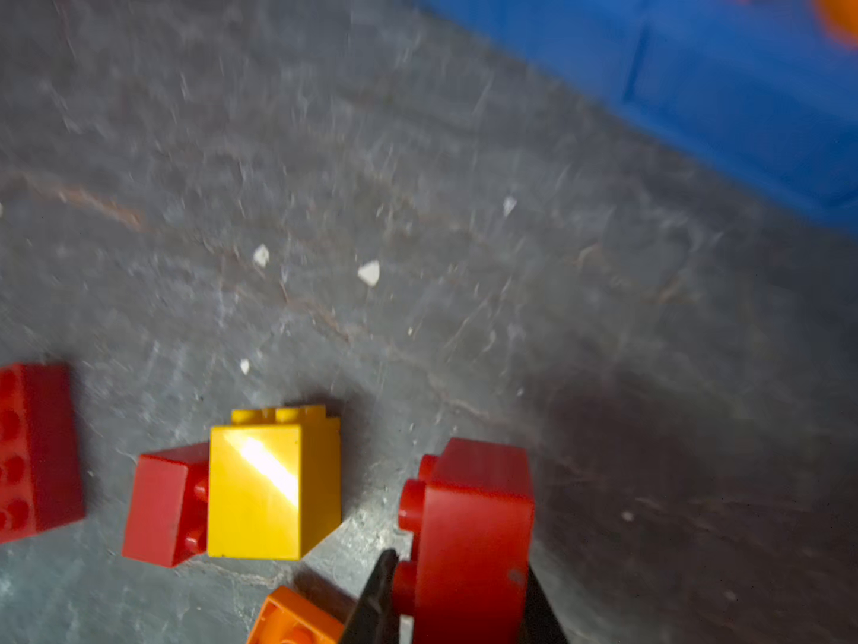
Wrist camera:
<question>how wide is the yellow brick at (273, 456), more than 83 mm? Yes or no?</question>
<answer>No</answer>
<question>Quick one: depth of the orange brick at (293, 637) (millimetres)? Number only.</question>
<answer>141</answer>
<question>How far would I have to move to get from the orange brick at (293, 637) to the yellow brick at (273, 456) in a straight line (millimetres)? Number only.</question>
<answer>65</answer>
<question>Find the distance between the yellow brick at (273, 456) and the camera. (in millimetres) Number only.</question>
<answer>126</answer>
